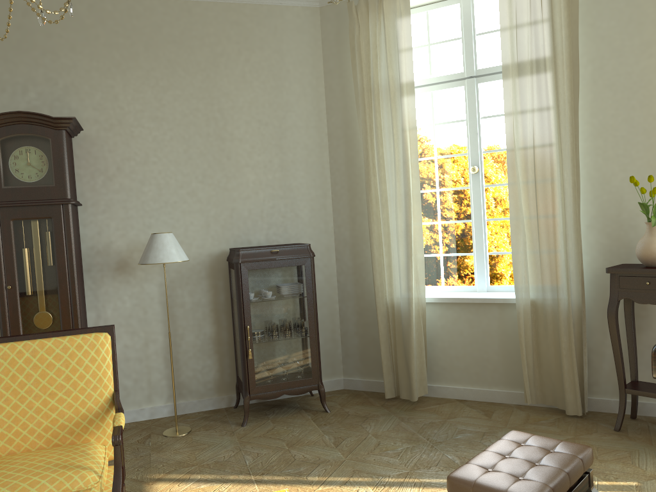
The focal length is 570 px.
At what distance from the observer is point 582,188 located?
13.9 feet

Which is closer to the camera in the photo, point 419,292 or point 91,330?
point 91,330

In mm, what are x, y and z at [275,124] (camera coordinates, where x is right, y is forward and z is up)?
(-469, 5037, 1076)

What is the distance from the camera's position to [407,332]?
15.3 feet

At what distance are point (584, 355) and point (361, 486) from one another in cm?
199

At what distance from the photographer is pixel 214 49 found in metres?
4.87

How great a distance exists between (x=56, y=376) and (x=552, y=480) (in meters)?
2.28

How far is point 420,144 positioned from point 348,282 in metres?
1.41

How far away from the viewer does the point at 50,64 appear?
4.49 m

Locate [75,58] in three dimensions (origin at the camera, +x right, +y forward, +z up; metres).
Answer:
(-2.02, 4.54, 1.50)

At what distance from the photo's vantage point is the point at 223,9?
488 cm

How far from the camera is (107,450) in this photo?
112 inches

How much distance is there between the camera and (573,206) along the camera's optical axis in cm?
415

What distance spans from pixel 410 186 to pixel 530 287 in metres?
1.22

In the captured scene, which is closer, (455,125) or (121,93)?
(121,93)

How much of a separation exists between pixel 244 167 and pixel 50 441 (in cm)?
281

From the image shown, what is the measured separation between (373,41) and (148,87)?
1902 mm

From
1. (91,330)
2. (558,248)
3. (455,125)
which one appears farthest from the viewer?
(455,125)

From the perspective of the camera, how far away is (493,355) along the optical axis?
4617 mm

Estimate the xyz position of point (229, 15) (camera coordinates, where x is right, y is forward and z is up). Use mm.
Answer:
(-853, 4897, 1985)

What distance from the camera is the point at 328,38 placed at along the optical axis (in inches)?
201

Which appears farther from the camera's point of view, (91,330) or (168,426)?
(168,426)

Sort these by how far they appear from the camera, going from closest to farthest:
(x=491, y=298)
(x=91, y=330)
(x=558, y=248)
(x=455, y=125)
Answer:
(x=91, y=330) < (x=558, y=248) < (x=491, y=298) < (x=455, y=125)
